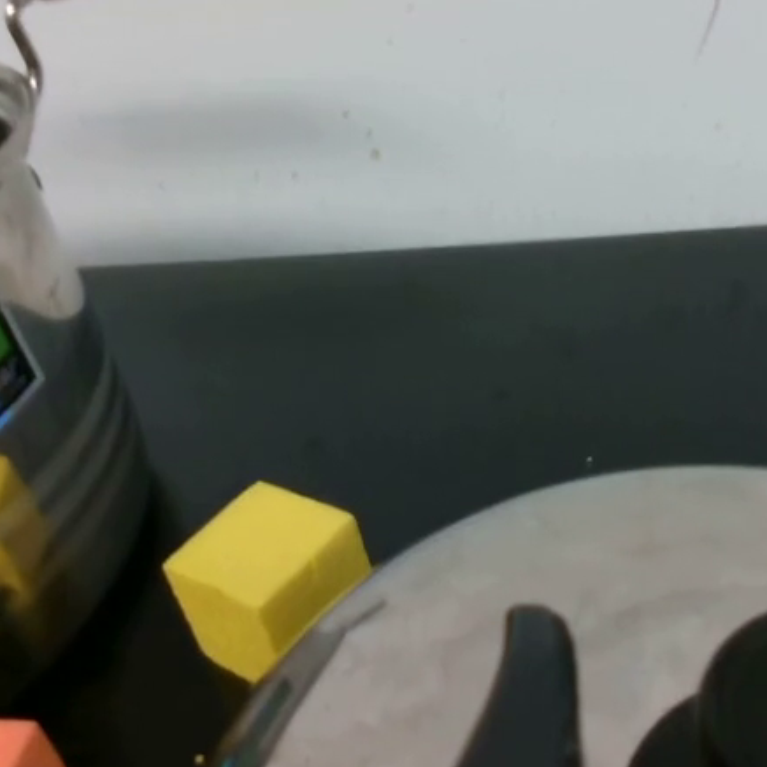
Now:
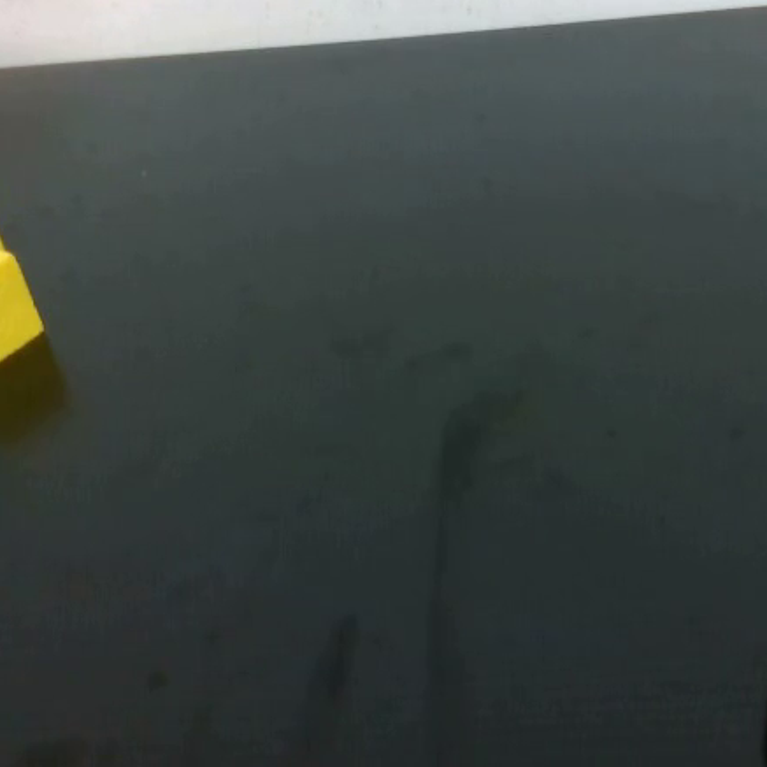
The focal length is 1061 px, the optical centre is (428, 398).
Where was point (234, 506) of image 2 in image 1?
out of view
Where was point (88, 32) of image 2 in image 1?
[476, 206]
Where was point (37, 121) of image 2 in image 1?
[420, 354]
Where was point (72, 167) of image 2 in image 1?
[479, 441]
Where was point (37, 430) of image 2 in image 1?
out of view
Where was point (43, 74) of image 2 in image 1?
[421, 272]
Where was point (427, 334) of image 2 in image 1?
out of view
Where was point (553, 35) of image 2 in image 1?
out of view
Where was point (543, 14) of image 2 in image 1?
out of view
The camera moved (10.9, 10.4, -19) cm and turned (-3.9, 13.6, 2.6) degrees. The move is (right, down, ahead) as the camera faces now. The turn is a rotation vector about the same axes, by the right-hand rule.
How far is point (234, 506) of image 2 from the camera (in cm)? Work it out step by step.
In image 1: out of view, so can't triangulate
Depth by eye ≈ 35.1 cm
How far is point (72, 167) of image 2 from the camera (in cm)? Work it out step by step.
In image 1: (479, 441)
Lens distortion: small
Corrected for the turn = (479, 441) rotated by (3.9, -13.6, -2.6) degrees = (225, 372)
Disparity in y = 372 - 167 = 205 px
Pixels from centre = 372 - 398 = -26 px
Depth = (focal length * move down - pixels from centre * move ahead) / disparity = (1061 * 10.4 - (-26) * (-19)) / 205 = (11034.4 - 494) / 205 = 10540.4 / 205 = 51.4 cm
